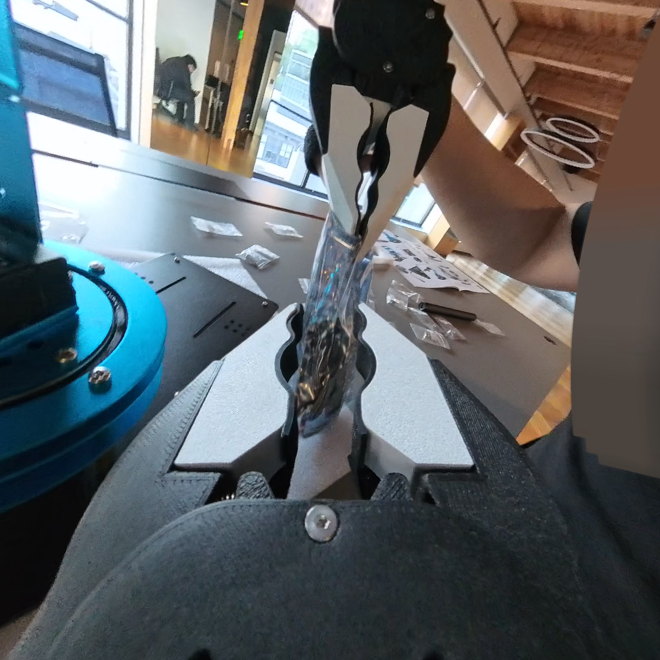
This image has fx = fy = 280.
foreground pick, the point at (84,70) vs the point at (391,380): the point at (391,380)
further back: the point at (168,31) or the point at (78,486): the point at (168,31)
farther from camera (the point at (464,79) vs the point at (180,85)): the point at (464,79)
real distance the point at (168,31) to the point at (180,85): 1.3 ft
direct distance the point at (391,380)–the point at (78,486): 0.5 ft
